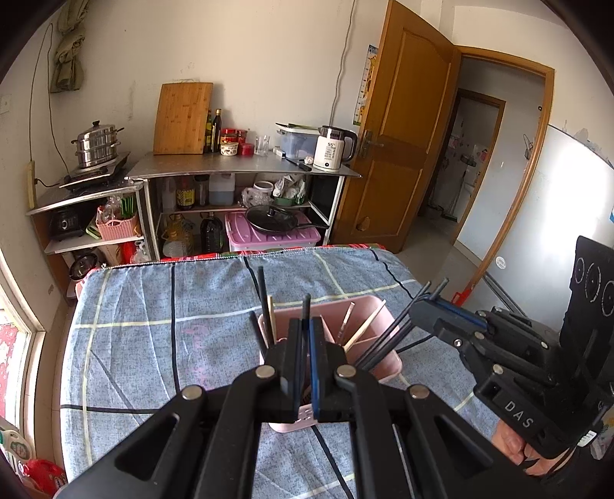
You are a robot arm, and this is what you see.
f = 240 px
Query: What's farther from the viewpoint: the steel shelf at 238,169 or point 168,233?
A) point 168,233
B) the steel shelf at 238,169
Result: A) point 168,233
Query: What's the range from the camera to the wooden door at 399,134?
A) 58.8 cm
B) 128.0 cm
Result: B) 128.0 cm
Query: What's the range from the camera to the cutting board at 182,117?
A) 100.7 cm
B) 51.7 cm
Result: A) 100.7 cm
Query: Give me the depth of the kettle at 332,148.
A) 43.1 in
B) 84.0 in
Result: A) 43.1 in
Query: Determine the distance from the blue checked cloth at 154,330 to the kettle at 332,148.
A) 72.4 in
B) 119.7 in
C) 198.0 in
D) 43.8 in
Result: D) 43.8 in
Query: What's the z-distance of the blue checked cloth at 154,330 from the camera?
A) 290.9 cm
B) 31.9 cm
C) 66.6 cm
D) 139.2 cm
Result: B) 31.9 cm
